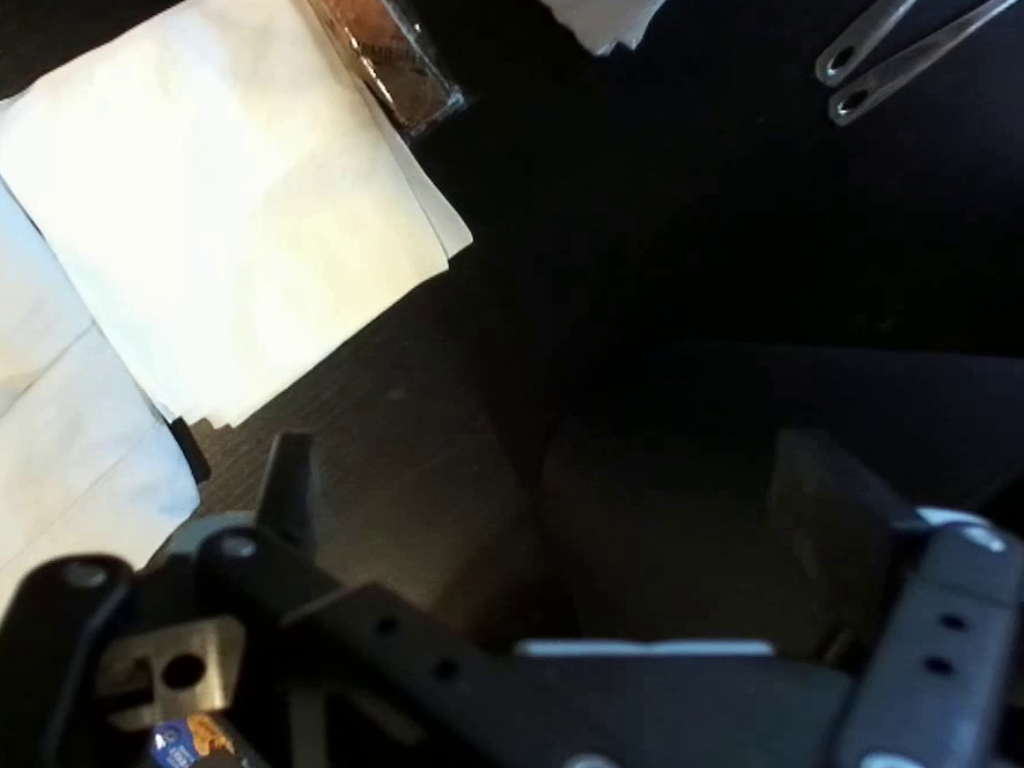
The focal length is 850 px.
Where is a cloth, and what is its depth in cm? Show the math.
Position in the image: (197, 150)
Edges: (113, 42), (334, 349)
Span in the image = √((334 - 113)² + (349 - 42)²) = 378 px
Actual span ≈ 17.6 cm
Depth = focal length · actual span / span in the image = 850 · 17.6 / 378 = 39.6 cm
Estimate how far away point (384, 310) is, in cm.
43.4
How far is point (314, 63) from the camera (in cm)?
40.0
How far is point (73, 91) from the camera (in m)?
0.386
